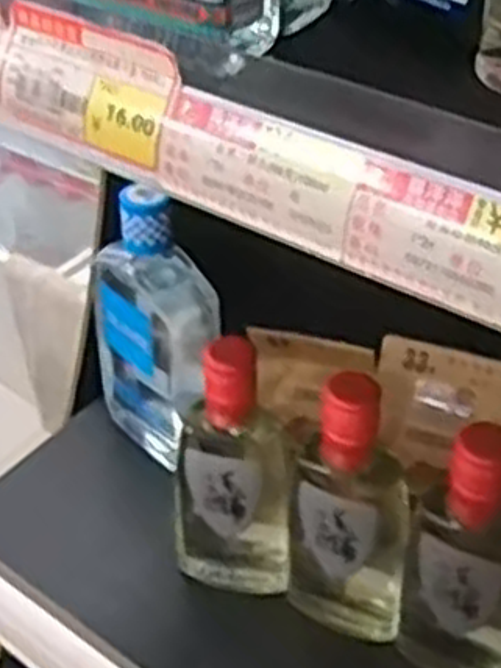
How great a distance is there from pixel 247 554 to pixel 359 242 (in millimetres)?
350

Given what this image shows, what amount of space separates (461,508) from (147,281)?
243mm

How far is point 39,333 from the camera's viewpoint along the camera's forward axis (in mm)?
1085

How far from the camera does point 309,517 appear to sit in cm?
53.5

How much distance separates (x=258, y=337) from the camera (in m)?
0.554

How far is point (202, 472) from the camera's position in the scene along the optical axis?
1.820 feet

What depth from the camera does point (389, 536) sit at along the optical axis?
1.772ft

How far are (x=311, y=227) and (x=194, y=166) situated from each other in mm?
41

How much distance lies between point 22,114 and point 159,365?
316 millimetres

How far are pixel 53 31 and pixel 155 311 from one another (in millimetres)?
328

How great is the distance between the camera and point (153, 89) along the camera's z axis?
0.975ft

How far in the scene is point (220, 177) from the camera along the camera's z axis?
288 millimetres

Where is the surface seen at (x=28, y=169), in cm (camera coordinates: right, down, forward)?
(-50.3, -37.5, 232.5)

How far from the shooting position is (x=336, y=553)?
0.540 metres

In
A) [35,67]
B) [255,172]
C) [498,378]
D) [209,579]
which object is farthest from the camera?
[209,579]

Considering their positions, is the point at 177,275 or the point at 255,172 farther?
the point at 177,275

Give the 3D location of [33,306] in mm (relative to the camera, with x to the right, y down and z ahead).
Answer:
(-221, -30, 1062)

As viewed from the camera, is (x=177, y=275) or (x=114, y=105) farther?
(x=177, y=275)

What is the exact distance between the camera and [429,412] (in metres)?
0.535

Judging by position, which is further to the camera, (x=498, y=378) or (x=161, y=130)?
(x=498, y=378)

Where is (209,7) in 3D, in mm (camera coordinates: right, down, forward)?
(-12, -98, 301)

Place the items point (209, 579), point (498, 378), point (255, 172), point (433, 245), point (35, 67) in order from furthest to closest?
point (209, 579), point (498, 378), point (35, 67), point (255, 172), point (433, 245)

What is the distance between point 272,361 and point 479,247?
0.324 meters
